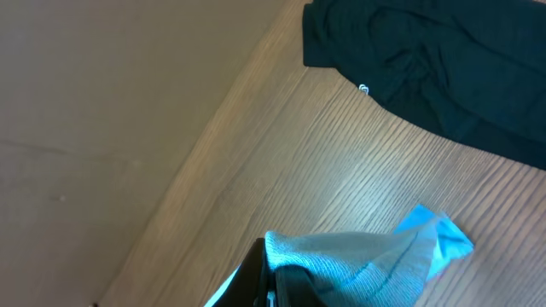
Question: I need the actual distance from the point at (413, 103) to the point at (398, 100), not the on-screen one.
Answer: around 24 millimetres

Question: Compute the depth of the point at (274, 165) in camera coordinates.
Answer: around 589 millimetres

Question: Compute the norm of the vector from the point at (274, 165) to the point at (169, 265).
Answer: around 370 millimetres

Question: I'd like to know which is nearer the camera: the point at (169, 265) or the point at (398, 100).
Answer: the point at (398, 100)

